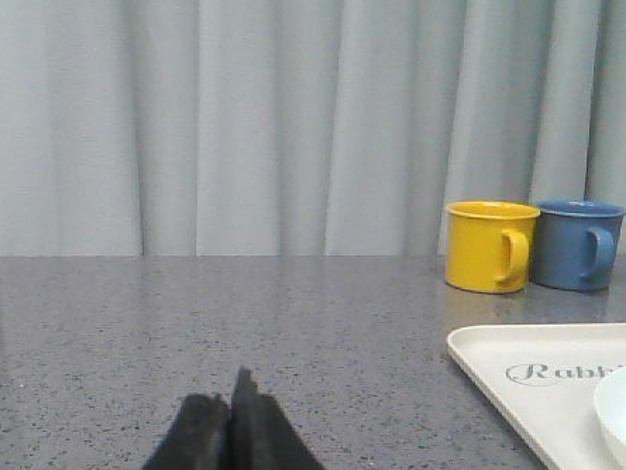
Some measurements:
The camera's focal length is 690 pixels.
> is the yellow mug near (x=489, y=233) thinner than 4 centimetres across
No
